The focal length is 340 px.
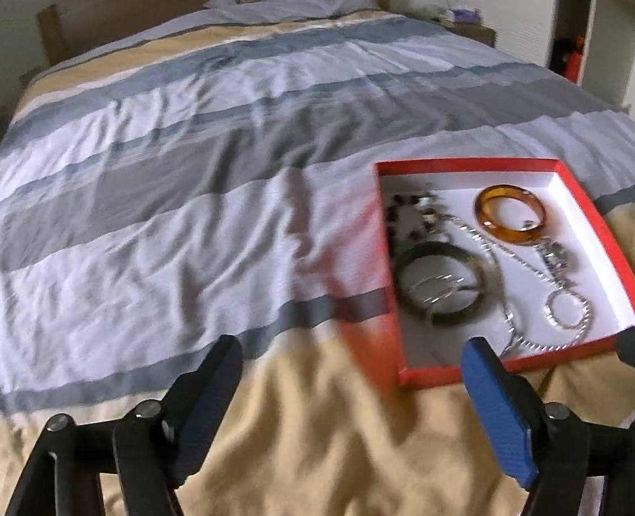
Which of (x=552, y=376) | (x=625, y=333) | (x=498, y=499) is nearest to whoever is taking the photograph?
(x=625, y=333)

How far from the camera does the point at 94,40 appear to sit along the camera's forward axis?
118.2cm

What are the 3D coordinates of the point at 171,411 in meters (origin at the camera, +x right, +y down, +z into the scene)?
(-0.037, 0.038, 0.074)

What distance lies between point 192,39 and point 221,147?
3.186ft

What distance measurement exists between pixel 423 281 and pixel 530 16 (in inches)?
65.51

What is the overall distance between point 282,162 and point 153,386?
277 millimetres

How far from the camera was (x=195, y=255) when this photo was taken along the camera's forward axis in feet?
1.003

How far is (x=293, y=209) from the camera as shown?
32.8 centimetres

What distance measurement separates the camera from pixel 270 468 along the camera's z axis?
0.175 meters

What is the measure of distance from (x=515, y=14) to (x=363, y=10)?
0.783 m

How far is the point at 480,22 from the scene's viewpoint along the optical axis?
140.6 centimetres

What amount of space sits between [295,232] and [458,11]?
183.1cm

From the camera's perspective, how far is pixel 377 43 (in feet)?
2.554

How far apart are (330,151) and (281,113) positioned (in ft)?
0.498

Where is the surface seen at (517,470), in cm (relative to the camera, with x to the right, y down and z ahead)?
(4.5, 5.0, 5.8)

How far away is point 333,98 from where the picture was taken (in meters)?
0.508

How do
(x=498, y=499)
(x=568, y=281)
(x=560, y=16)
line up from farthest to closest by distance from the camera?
(x=560, y=16) → (x=568, y=281) → (x=498, y=499)

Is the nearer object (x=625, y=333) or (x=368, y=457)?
(x=625, y=333)

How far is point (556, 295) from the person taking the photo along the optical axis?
0.761 ft

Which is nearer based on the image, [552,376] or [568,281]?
[552,376]

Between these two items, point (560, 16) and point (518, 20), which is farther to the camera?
point (518, 20)

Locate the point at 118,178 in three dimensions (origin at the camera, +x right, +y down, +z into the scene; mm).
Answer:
(-288, -109, 423)

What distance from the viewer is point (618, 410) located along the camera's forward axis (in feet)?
0.490
